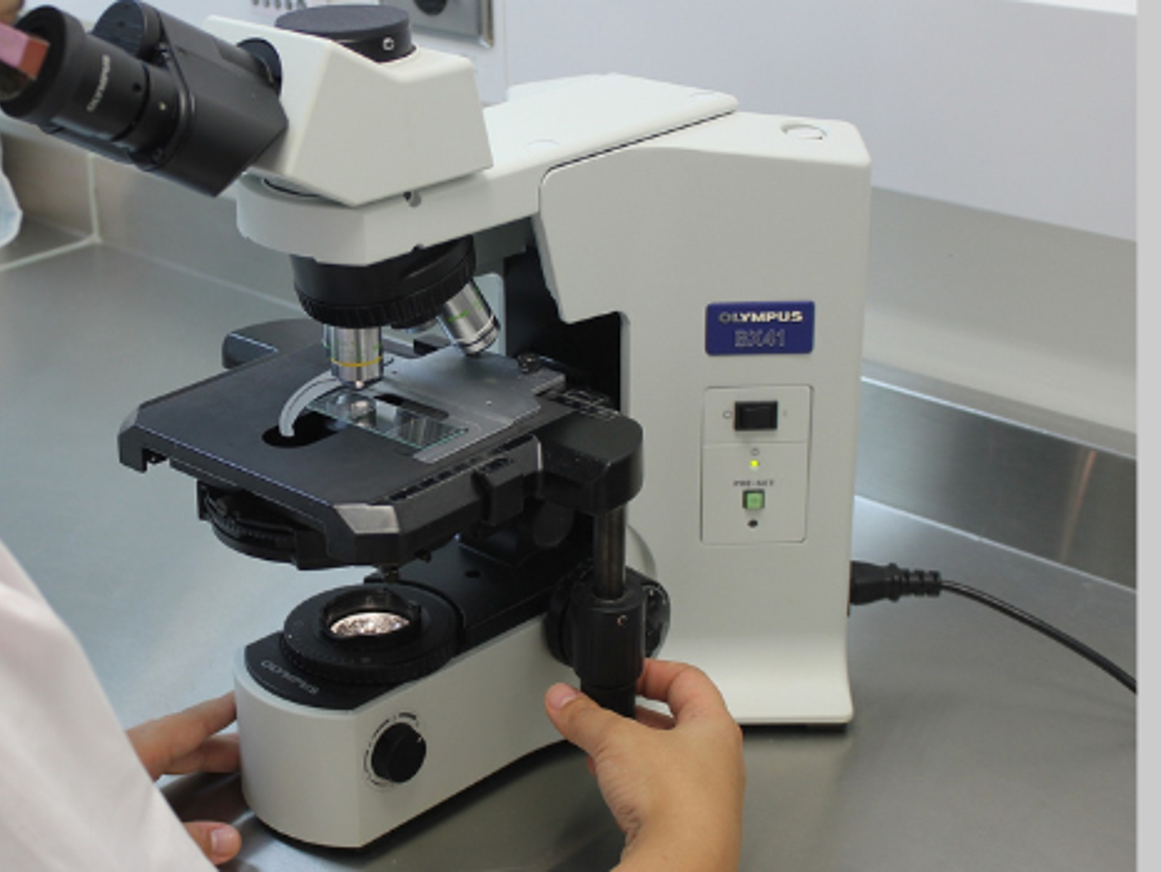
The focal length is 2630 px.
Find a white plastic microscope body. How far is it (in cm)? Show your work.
Location: (676, 287)
Edges: (551, 741), (591, 83)
Apparent size = √((591 - 551)² + (741 - 83)²) = 659 px
Physical size ≈ 32.1 cm
Distance = focal length × physical size / apparent size = 2630 × 32.1 / 659 = 128.1 cm
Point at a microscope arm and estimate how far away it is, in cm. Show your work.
Location: (479, 195)
Edges: (255, 242), (726, 95)
Apparent size = √((726 - 255)² + (242 - 95)²) = 493 px
Physical size ≈ 22.7 cm
Distance = focal length × physical size / apparent size = 2630 × 22.7 / 493 = 121.1 cm
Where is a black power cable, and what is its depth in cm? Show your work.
Location: (938, 584)
Edges: (855, 566), (1134, 676)
Apparent size = √((1134 - 855)² + (676 - 566)²) = 300 px
Physical size ≈ 16.8 cm
Distance = focal length × physical size / apparent size = 2630 × 16.8 / 300 = 147.3 cm
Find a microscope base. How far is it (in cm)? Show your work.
Location: (424, 711)
Edges: (245, 791), (574, 678)
Apparent size = √((574 - 245)² + (791 - 678)²) = 348 px
Physical size ≈ 17.0 cm
Distance = focal length × physical size / apparent size = 2630 × 17.0 / 348 = 128.5 cm
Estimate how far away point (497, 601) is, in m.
1.319
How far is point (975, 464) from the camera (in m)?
1.598
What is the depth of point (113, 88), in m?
1.058
